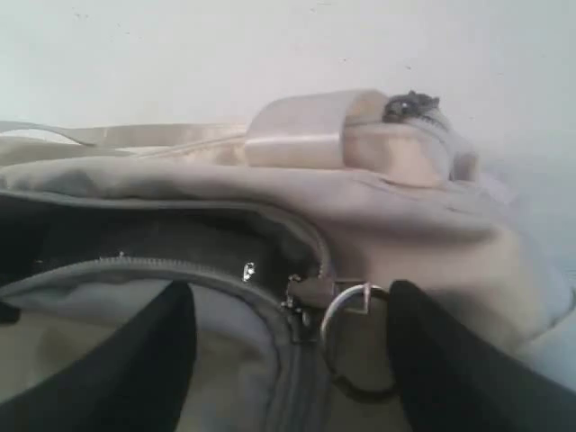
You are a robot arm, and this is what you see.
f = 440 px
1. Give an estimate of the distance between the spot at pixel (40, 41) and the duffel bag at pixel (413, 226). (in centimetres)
About 54.8 centimetres
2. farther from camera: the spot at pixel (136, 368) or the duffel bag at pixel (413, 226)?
The duffel bag at pixel (413, 226)
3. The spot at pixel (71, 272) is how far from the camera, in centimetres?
About 13.3 centimetres
